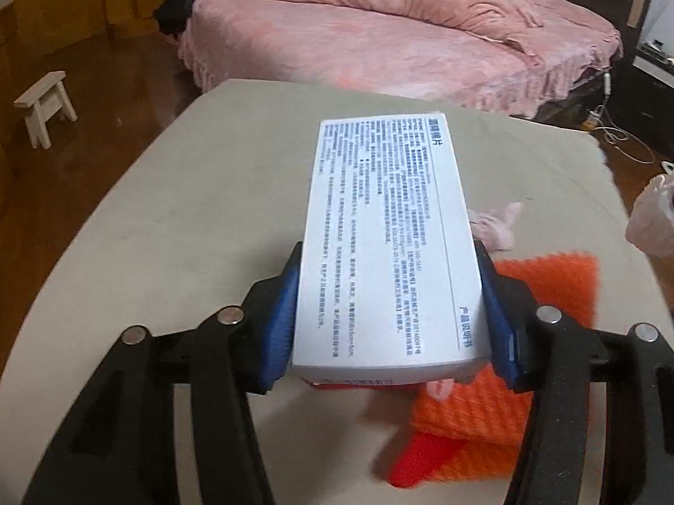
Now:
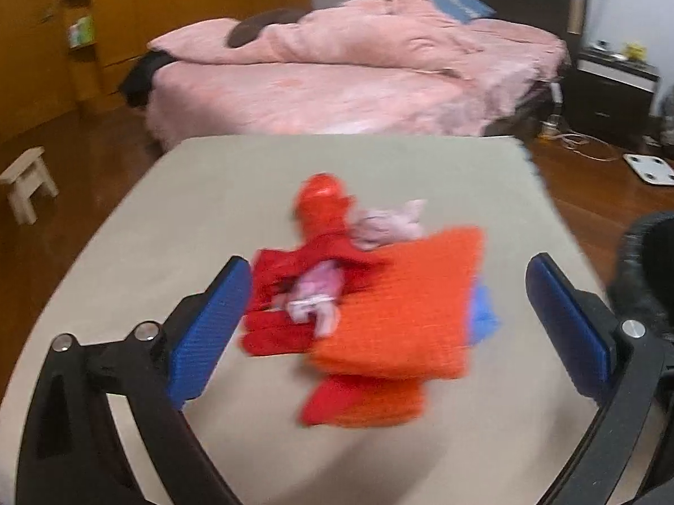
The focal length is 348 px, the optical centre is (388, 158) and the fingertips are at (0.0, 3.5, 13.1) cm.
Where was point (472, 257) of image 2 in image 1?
[589, 295]
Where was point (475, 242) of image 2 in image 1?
[591, 275]
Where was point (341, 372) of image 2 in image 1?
[439, 434]
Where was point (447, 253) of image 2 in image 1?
[563, 284]
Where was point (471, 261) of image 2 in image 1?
[589, 299]
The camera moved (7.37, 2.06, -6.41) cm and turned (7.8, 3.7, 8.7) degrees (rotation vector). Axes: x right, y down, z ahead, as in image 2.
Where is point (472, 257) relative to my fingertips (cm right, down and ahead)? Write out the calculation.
Match in image 1: (589, 295)
Lens distortion: too large to triangulate
Depth: about 25.0 cm
Right of the camera: about 6.3 cm
Down from the camera: about 7.5 cm
Offset = (right, down, depth) - fingertips = (6.3, 7.5, 25.0) - (0.0, 3.5, 13.1) = (6.3, 4.0, 11.9) cm
Between the fingers? no
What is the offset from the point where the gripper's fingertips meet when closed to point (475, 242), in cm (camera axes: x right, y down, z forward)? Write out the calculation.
Match in image 1: (591, 275)
Lens distortion: too large to triangulate
Depth: about 26.7 cm
Right of the camera: about 6.9 cm
Down from the camera: about 6.7 cm
Offset = (right, down, depth) - fingertips = (6.9, 6.7, 26.7) - (0.0, 3.5, 13.1) = (6.9, 3.2, 13.6) cm
Between the fingers? no
